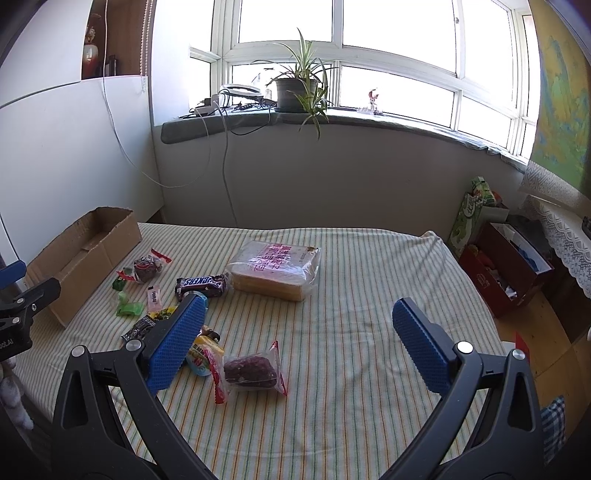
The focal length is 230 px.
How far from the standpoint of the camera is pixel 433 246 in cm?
36.1

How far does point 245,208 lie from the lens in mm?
763

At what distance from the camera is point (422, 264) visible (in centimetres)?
32.9

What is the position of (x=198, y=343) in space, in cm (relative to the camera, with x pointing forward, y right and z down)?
(19.7, -10.0, 11.3)

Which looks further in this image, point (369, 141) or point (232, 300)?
point (369, 141)

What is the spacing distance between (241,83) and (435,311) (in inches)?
59.24

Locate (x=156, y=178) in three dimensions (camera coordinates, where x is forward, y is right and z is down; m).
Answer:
(0.715, -0.524, -0.206)

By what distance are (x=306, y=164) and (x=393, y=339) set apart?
57.1 centimetres

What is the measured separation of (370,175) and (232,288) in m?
0.57

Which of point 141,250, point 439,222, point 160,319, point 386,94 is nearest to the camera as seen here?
point 160,319

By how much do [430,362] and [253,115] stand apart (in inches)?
27.50

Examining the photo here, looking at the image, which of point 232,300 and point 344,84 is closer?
point 232,300

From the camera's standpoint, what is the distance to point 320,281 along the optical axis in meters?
0.31

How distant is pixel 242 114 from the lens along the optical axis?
611 millimetres

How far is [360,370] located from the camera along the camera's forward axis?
19.3 centimetres

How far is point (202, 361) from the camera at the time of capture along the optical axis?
0.609 ft

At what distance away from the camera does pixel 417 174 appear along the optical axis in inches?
26.65

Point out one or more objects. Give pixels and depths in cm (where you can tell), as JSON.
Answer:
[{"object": "potted plant", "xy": [297, 89]}, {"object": "red box", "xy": [506, 259]}, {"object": "windowsill", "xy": [369, 119], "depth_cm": 60.4}]
